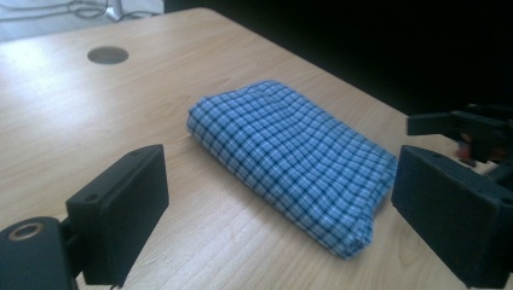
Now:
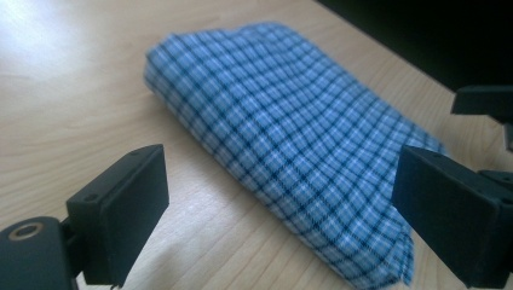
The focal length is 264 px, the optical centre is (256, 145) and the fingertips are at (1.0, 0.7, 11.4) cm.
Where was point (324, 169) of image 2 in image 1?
[308, 176]
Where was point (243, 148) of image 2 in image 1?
[255, 165]
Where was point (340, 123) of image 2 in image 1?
[320, 147]
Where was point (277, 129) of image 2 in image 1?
[276, 152]
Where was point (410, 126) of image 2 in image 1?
[371, 145]
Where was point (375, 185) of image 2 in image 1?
[344, 185]
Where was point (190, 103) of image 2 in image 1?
[219, 139]
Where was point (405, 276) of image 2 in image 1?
[366, 239]
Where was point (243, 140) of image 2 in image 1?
[255, 161]
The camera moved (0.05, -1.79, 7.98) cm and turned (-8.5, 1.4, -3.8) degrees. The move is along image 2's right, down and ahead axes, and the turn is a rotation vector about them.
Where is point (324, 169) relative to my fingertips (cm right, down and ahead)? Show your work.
Match in image 1: (308, 176)
Lens distortion: small
Corrected for the turn = (308, 176) rotated by (8.5, -1.4, 3.8) degrees = (300, 140)
Parallax in y = 140 − 169 = -29 px
Pixels from centre = 140 − 145 = -5 px
Depth = (focal length × move down − pixels from centre × move ahead) / parallax = (264 × (-1.79) − (-5) × 7.98) / (-29) = (-472.56 − (-39.9)) / (-29) = -432.66 / (-29) = 14.9 cm
Right of the camera = (x − centre x) × depth / focal length = (324 − 256) × 14.9 / 264 = 3.8 cm
Down from the camera = (y − centre y) × depth / focal length = (169 − 145) × 14.9 / 264 = 1.4 cm
From the fingertips = (right, down, depth) − fingertips = (3.8, 1.4, 14.9) − (1.0, 0.7, 11.4) = (2.8, 0.7, 3.5) cm
Would the fingertips close on that exact spot? no
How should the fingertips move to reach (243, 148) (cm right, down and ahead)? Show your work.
Match in image 1: (255, 165)
Lens distortion: small
Corrected for the turn = (255, 165) rotated by (8.5, -1.4, 3.8) degrees = (249, 125)
Parallax in y = 125 − 148 = -23 px
Pixels from centre = 125 − 145 = -20 px
Depth = (focal length × move down − pixels from centre × move ahead) / parallax = (264 × (-1.79) − (-20) × 7.98) / (-23) = (-472.56 − (-159.6)) / (-23) = -312.96 / (-23) = 13.6 cm
Right of the camera = (x − centre x) × depth / focal length = (243 − 256) × 13.6 / 264 = -0.7 cm
Down from the camera = (y − centre y) × depth / focal length = (148 − 145) × 13.6 / 264 = 0.2 cm
From the fingertips = (right, down, depth) − fingertips = (-0.7, 0.2, 13.6) − (1.0, 0.7, 11.4) = (-1.7, -0.5, 2.2) cm
Would the fingertips close on that exact spot? no
